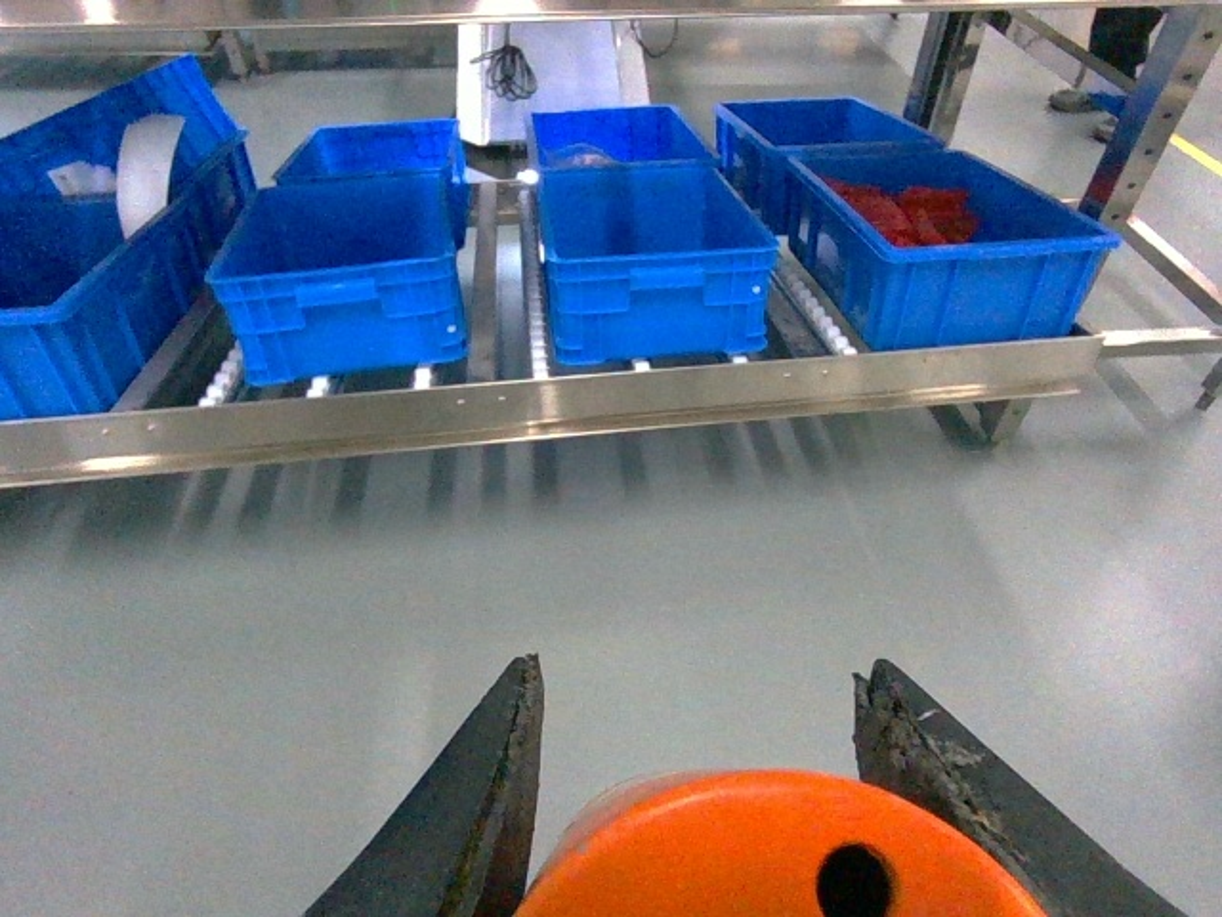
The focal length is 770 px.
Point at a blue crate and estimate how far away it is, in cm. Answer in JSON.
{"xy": [1016, 285], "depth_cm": 112.2}
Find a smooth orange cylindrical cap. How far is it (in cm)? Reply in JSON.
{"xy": [753, 841], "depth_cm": 6.4}
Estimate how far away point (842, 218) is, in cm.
120.3
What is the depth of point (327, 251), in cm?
139.0
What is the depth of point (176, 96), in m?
1.44
